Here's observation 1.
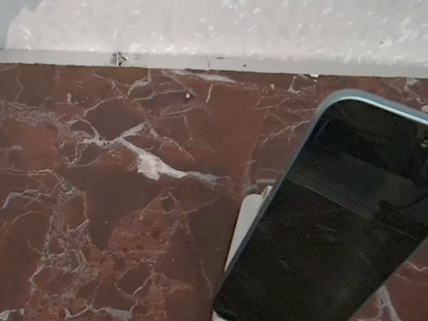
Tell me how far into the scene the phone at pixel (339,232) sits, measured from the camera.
about 23.8 centimeters
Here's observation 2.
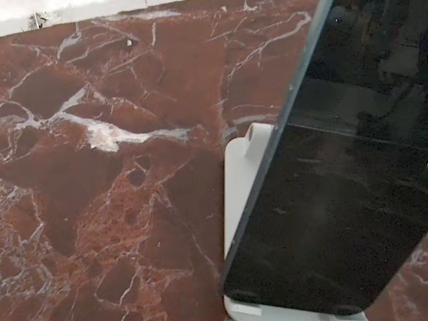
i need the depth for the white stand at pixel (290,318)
about 23.0 centimeters
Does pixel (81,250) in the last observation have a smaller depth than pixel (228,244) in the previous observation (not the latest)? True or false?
true
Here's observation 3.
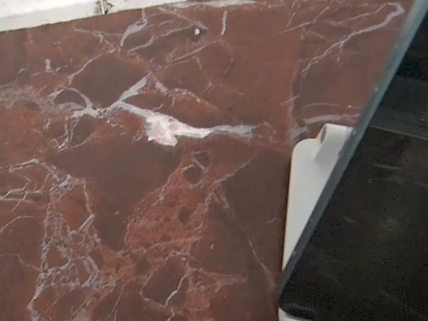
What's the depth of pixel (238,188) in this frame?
about 26.2 centimeters
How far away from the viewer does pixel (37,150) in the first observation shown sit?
about 33.0 centimeters
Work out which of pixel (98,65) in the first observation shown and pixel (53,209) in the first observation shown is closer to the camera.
pixel (53,209) in the first observation shown
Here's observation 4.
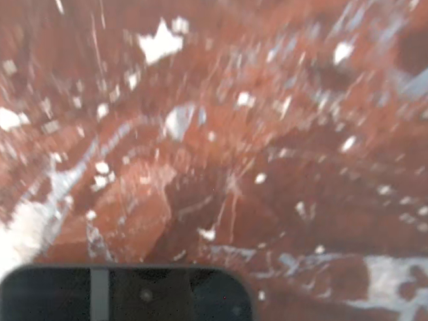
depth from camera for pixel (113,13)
about 13.9 centimeters
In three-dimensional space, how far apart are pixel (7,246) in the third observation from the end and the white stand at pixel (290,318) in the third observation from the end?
about 15.3 centimeters
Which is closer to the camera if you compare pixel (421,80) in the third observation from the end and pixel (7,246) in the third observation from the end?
pixel (421,80) in the third observation from the end
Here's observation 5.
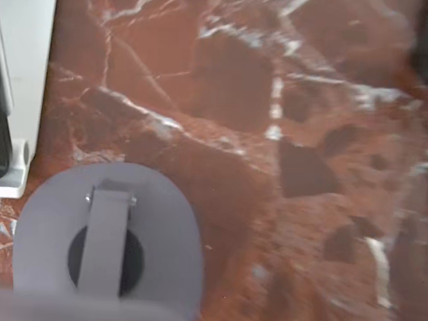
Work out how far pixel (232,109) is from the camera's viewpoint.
about 21.6 centimeters
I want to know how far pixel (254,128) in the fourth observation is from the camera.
about 13.8 centimeters
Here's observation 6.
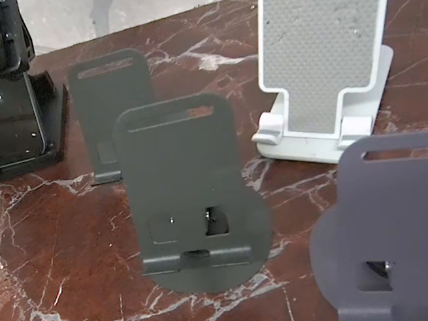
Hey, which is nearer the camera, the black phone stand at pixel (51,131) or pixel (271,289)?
pixel (271,289)
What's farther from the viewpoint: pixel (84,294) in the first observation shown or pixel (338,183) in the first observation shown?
pixel (84,294) in the first observation shown
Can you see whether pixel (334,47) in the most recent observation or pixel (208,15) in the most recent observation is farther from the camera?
pixel (208,15) in the most recent observation
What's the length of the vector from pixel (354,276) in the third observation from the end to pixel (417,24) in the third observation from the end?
about 6.9 centimeters
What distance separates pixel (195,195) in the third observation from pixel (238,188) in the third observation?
about 2.5 centimeters
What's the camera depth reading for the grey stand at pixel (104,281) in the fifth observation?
about 16.1 centimeters
